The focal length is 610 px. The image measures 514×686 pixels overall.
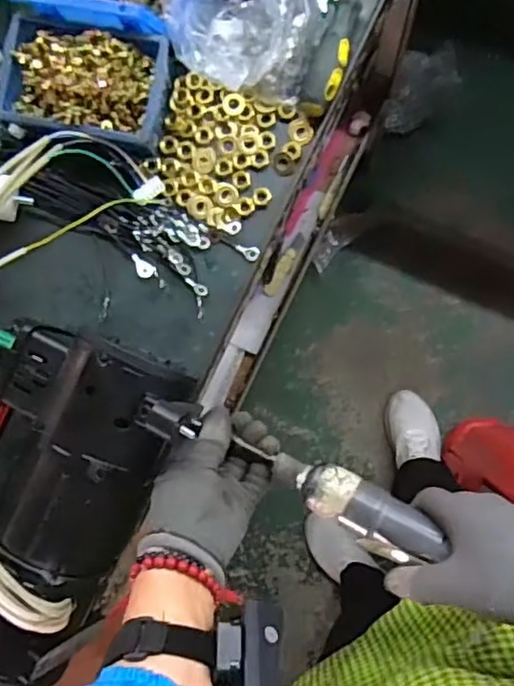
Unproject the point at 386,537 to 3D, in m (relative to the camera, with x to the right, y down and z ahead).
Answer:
(0.098, 0.146, 0.452)

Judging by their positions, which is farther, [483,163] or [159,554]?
[483,163]

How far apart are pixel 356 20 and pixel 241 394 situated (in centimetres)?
56.2

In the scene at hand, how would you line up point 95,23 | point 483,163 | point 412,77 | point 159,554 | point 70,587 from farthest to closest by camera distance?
point 483,163 > point 412,77 > point 95,23 > point 70,587 > point 159,554

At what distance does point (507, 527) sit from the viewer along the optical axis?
40.9 centimetres

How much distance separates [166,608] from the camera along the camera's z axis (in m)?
0.388

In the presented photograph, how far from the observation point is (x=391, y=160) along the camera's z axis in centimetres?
124.5

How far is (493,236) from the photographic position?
134.0 centimetres

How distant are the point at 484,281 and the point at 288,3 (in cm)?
96.9

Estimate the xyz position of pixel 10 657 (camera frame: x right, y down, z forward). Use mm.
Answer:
(-184, 235, 452)

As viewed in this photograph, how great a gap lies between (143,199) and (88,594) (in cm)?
34.1

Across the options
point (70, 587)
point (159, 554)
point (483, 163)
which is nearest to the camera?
point (159, 554)

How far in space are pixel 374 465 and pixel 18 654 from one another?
2.921ft

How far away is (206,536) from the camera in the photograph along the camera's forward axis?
44.2 centimetres

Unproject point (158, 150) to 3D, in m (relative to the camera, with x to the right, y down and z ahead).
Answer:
(-0.090, -0.178, 0.567)

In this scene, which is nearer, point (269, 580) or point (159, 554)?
point (159, 554)

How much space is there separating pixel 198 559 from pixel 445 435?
0.899 metres

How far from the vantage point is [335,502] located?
46.8 centimetres

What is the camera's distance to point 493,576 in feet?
1.313

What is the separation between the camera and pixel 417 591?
0.429 m

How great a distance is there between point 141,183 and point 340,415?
0.810 meters

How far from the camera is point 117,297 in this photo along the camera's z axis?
0.579 meters

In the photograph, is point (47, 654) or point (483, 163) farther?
point (483, 163)
